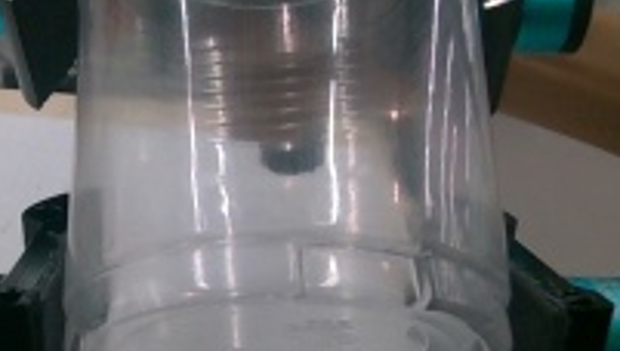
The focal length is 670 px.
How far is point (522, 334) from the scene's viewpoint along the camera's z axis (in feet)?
0.288

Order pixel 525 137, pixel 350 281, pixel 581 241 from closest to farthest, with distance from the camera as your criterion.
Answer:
pixel 350 281
pixel 581 241
pixel 525 137

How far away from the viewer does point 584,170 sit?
2.328 metres

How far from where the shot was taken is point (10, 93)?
586 millimetres

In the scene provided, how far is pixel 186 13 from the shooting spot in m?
0.081

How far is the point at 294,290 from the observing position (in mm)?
71

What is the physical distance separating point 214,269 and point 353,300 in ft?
0.050

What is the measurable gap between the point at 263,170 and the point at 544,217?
1.967m

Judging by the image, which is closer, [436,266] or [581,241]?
[436,266]

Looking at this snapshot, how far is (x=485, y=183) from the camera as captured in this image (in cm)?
8.6

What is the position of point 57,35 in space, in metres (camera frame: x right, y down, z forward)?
(-0.056, -0.031, 0.145)

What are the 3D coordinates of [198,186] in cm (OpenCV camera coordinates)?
(-1.3, 0.1, 7.5)

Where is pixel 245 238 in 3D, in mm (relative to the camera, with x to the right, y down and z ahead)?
(-7, 7, 73)

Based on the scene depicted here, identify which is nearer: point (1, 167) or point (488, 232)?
point (488, 232)

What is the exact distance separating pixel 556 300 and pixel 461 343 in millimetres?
13

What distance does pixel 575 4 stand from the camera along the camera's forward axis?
0.151 metres

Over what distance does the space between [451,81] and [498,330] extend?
0.099 feet

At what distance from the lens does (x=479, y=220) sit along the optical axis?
0.082 meters

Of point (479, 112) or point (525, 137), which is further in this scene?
point (525, 137)

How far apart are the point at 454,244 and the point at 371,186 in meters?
0.012

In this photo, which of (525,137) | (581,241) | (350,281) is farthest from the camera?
(525,137)

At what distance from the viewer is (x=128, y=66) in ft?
0.267

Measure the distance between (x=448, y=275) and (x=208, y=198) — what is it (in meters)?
0.028
